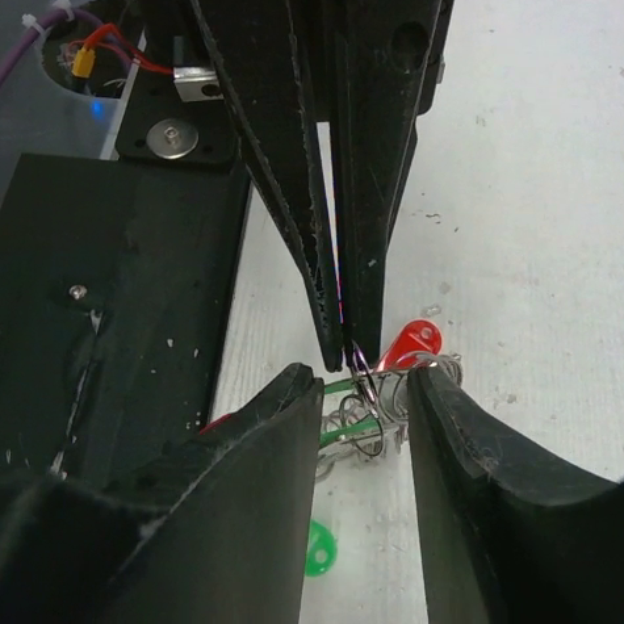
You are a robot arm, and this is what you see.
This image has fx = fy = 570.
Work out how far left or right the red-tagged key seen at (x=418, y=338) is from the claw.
2.6 cm to the right
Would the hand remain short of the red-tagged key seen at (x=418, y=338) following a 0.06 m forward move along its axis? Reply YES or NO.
YES
